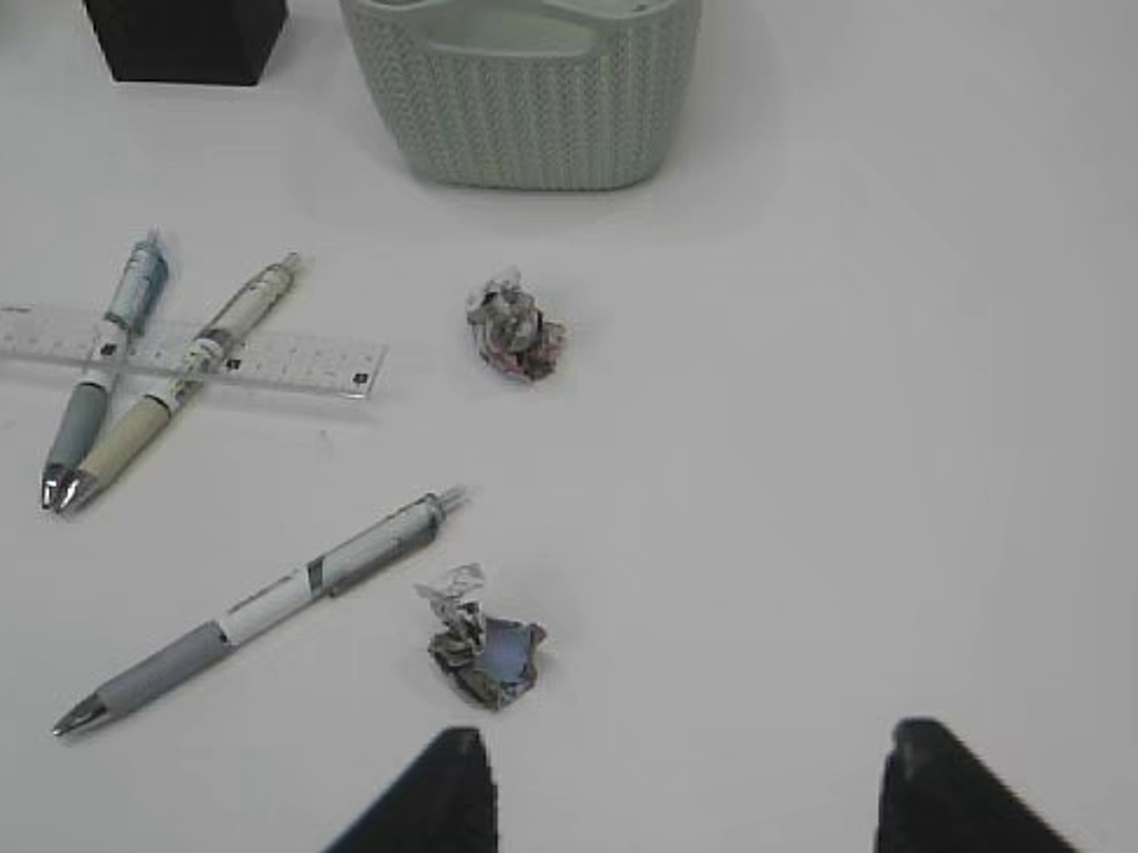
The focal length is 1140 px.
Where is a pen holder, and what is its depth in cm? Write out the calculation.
Pixel: (526, 94)
Opposite edges: (372, 94), (683, 94)
Size in pixels = 683 − 372 = 311 px
Physical size ≈ 13.2 cm
Depth = focal length × physical size / size in pixels = 1140 × 13.2 / 311 = 48.4 cm
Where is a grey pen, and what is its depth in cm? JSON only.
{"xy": [412, 526], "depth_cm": 40.4}
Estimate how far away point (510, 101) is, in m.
0.480
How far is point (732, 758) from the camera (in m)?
0.364
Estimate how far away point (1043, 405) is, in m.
0.461
